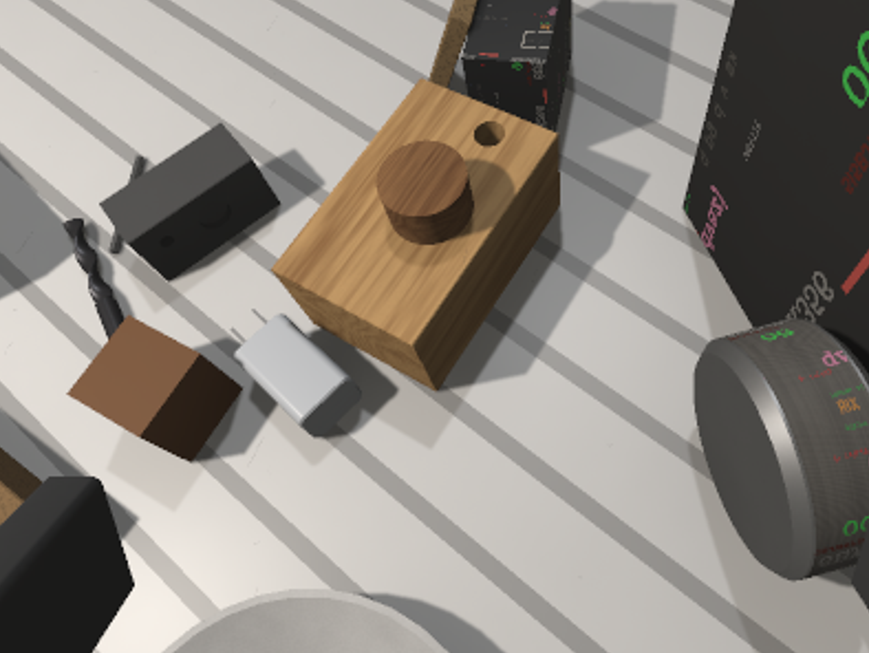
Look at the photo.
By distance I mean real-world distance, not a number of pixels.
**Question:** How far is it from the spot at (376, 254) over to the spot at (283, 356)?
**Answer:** 6.1 cm

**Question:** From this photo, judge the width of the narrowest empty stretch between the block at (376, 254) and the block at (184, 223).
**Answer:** 5.7 cm

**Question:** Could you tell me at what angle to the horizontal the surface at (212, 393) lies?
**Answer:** 90°

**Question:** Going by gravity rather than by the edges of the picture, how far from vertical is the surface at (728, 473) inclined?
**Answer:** 0°

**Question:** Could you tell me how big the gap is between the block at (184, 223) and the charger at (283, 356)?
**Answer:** 5.3 cm

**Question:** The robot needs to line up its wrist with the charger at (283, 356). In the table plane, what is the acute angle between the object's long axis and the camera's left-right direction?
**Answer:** 46°

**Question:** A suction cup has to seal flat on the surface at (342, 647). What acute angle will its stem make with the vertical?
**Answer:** 35°

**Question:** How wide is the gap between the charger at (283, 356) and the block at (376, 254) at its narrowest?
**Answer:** 0.7 cm

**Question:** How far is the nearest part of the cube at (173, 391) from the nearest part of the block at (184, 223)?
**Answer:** 4.0 cm

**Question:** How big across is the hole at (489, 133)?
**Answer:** 1.4 cm

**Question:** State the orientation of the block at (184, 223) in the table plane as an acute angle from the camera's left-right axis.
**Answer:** 37°

